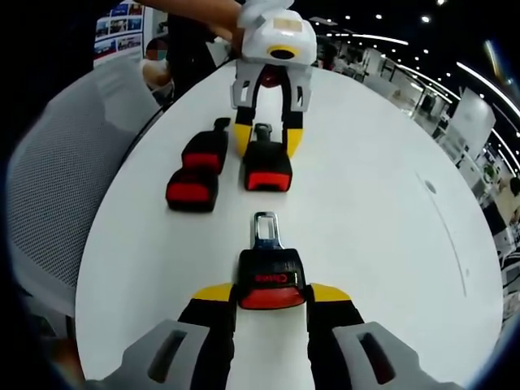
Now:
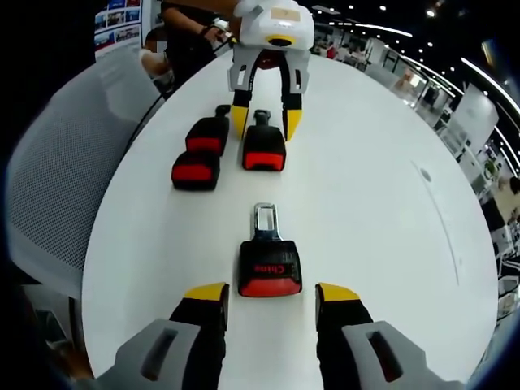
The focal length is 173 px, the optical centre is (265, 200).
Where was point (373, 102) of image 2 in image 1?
[374, 115]
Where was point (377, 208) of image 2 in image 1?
[384, 227]
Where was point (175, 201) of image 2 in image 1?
[170, 221]
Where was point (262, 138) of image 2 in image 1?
[265, 156]
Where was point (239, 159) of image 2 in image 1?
[240, 179]
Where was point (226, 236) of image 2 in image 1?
[225, 263]
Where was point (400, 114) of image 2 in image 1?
[401, 126]
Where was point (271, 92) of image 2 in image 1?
[273, 104]
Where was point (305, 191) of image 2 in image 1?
[310, 212]
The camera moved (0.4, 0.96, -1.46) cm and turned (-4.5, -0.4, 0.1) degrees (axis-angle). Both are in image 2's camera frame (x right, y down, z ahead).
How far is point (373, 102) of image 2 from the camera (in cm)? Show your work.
Match in image 1: (374, 115)
Lens distortion: too large to triangulate
Depth by eye: about 46.2 cm
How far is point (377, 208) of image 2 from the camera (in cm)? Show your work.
Match in image 1: (384, 227)
Lens distortion: too large to triangulate
Depth by eye: about 19.8 cm
